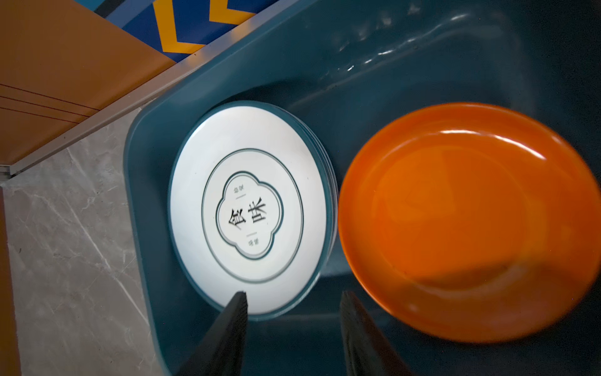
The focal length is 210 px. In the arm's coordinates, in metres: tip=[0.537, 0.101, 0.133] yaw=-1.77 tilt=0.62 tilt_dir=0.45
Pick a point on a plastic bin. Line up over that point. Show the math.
Plastic bin: at (406, 59)
Where the gripper would land: (329, 253)
Error right in the image ≈ 0.056 m
Error up in the image ≈ 0.145 m
Image right, in the arm's axes = (cos(yaw), sin(yaw)) = (cos(-1.77), sin(-1.77)) = (-0.198, -0.980)
Image up, in the arm's axes = (-sin(yaw), cos(yaw)) = (0.980, -0.198)
Move = error right * image right + error up * image up = 0.056 * (-0.198, -0.980) + 0.145 * (0.980, -0.198) = (0.131, -0.084) m
Goal = tip + move = (0.537, 0.101) + (0.131, -0.084) = (0.668, 0.017) m
Distance to move = sqrt(0.131^2 + (-0.084)^2) = 0.156 m
Lined up to begin with (within 0.02 m)? 0.156 >= 0.02, so no
